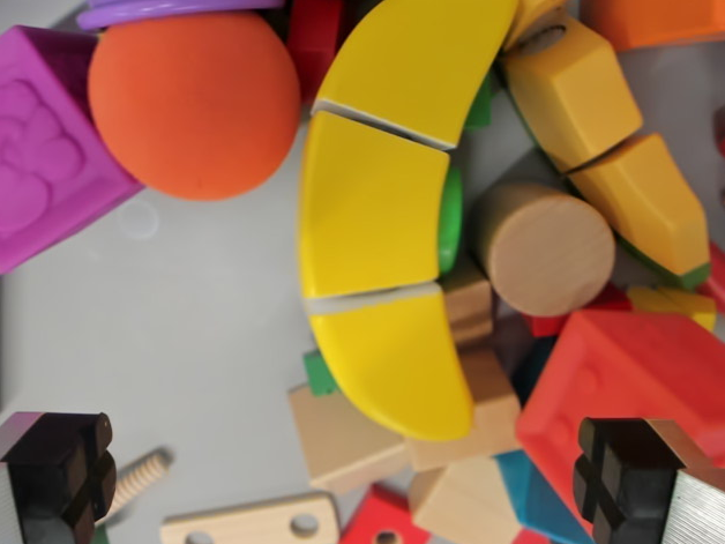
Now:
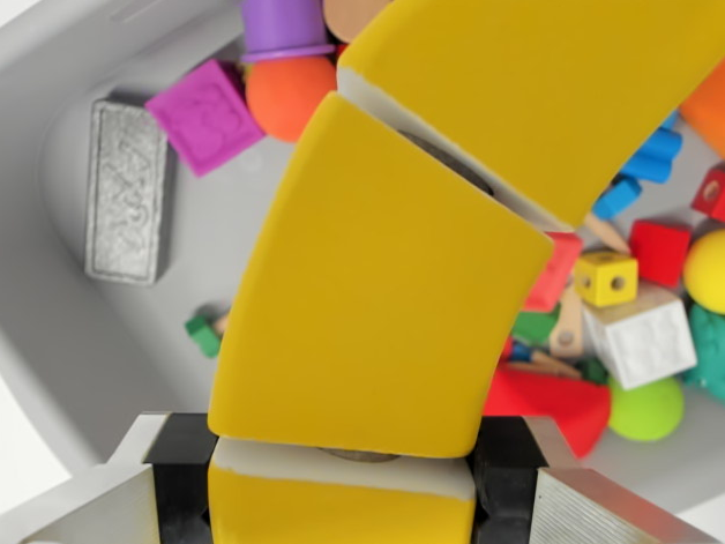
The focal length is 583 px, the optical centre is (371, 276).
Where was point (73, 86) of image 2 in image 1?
out of view
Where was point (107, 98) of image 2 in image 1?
out of view
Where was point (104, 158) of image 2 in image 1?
out of view
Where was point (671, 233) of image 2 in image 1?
out of view
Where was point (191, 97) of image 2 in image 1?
out of view
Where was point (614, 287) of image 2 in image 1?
out of view
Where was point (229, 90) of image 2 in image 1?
[53, 92]
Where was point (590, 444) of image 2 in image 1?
out of view
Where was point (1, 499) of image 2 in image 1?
out of view
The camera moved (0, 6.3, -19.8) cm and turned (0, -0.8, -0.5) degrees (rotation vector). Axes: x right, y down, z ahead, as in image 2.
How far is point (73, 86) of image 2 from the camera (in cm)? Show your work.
Same point in image 1: out of view, so can't triangulate
Depth ≈ 39.7 cm
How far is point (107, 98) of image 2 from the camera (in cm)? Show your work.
Same point in image 1: out of view, so can't triangulate
Depth ≈ 41.9 cm
